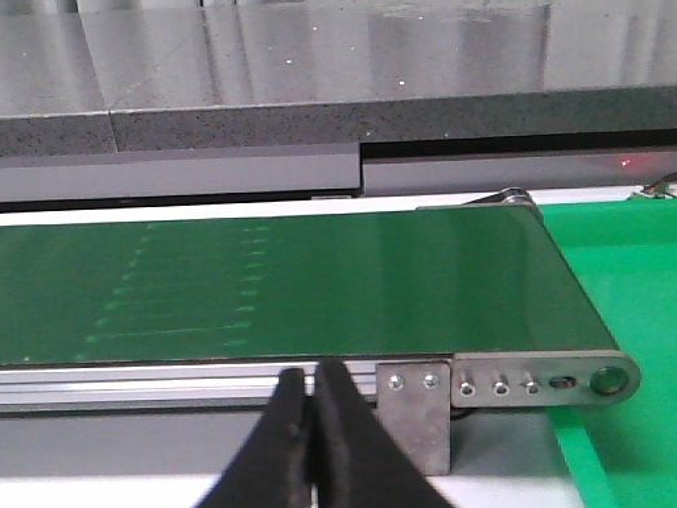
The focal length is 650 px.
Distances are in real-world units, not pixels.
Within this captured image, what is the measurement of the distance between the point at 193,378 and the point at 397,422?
0.098m

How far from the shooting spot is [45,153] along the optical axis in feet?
1.917

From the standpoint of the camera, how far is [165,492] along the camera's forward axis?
32.2 centimetres

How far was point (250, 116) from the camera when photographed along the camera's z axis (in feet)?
1.857

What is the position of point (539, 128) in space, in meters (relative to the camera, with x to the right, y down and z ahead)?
(0.174, -0.109, 0.573)

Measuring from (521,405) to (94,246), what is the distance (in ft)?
0.870

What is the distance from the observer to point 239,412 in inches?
14.42

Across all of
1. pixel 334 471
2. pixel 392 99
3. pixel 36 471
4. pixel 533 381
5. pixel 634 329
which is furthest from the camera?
pixel 392 99

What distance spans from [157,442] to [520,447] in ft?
0.624

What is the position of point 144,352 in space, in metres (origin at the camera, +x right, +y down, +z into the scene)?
(-0.092, 0.047, 0.305)

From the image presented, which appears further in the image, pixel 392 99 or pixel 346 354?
pixel 392 99

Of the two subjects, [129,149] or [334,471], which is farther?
[129,149]

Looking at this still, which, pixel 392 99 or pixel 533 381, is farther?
pixel 392 99

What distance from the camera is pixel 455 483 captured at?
0.323 metres

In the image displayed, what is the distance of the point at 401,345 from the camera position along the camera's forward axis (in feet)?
0.997

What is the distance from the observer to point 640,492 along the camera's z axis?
0.310 m

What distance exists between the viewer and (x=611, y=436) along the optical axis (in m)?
0.340

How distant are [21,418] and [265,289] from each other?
160 mm

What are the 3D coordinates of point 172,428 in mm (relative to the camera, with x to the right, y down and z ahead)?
(-92, 96, 360)

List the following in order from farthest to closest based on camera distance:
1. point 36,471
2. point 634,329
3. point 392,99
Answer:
point 392,99 > point 634,329 > point 36,471

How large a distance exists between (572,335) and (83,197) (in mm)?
482

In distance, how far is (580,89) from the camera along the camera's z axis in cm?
56.1

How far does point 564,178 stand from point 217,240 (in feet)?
1.184
